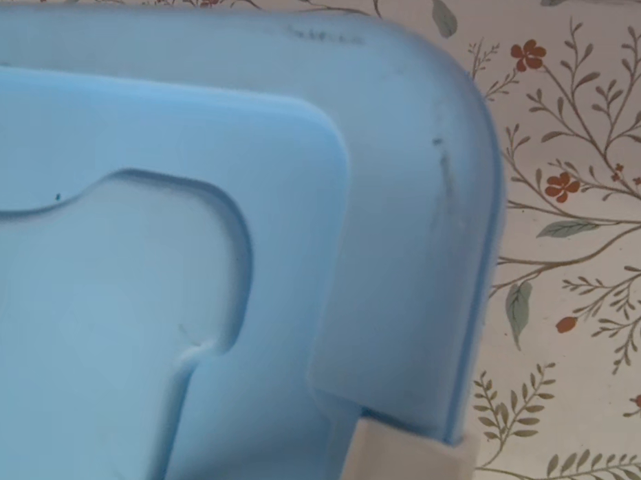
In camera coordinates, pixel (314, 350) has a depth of 83 mm.
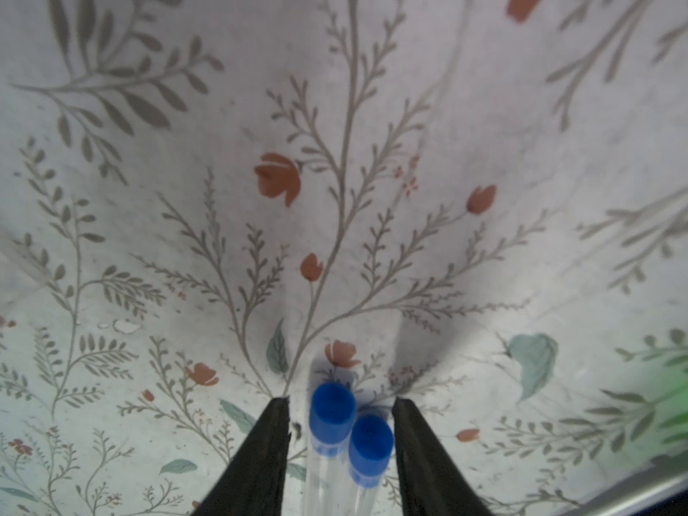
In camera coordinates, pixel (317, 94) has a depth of 62 mm.
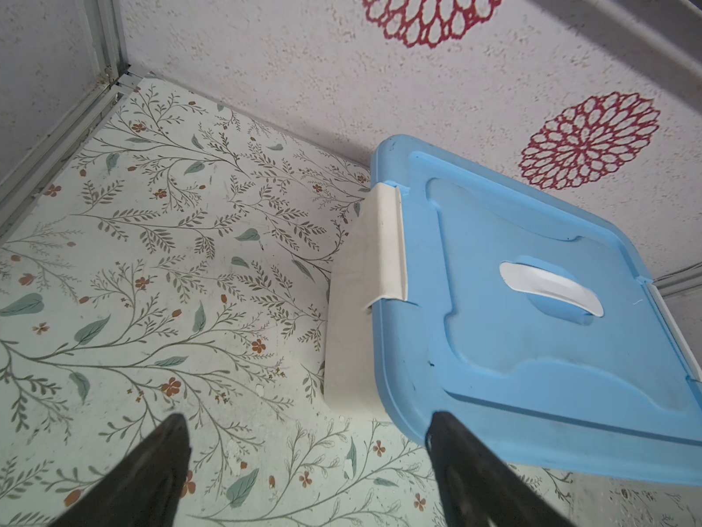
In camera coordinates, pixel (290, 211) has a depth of 417 mm.
